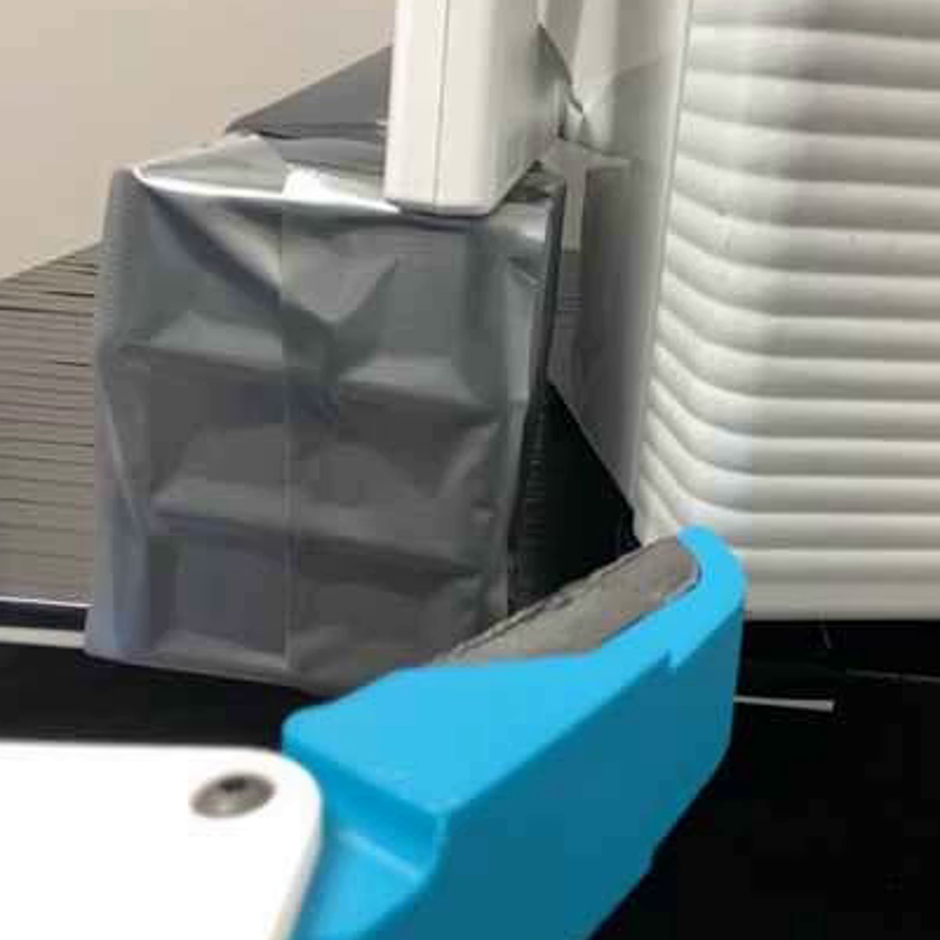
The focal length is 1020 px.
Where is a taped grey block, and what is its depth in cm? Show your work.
Pixel: (318, 450)
Edges: (97, 389), (527, 434)
Span in the image = sqrt((527 - 97)^2 + (434 - 389)^2) = 432 px
Actual span ≈ 8.7 cm
Depth = focal length * actual span / span in the image = 1020 * 8.7 / 432 = 20.5 cm
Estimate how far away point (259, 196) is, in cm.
19.2
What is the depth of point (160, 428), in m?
0.211
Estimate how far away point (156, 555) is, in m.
0.222
